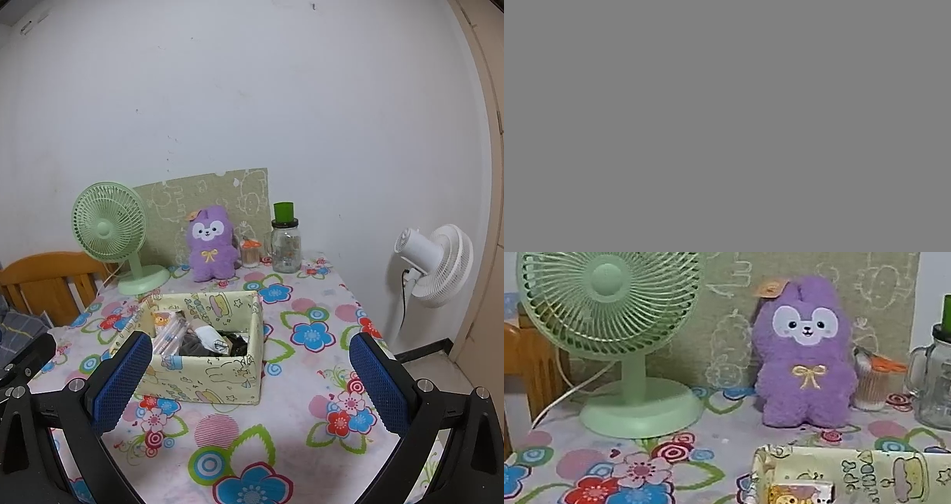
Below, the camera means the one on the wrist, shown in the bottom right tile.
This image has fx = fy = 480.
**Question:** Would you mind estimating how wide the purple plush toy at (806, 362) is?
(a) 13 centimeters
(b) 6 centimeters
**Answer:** a

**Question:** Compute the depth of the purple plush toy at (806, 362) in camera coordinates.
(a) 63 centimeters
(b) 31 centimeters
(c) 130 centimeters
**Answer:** a

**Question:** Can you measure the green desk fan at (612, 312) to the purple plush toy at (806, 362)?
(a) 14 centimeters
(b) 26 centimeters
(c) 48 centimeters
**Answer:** b

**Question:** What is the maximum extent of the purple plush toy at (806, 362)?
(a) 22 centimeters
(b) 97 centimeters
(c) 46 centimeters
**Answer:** a

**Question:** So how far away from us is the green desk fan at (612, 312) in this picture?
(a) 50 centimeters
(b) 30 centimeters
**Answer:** a

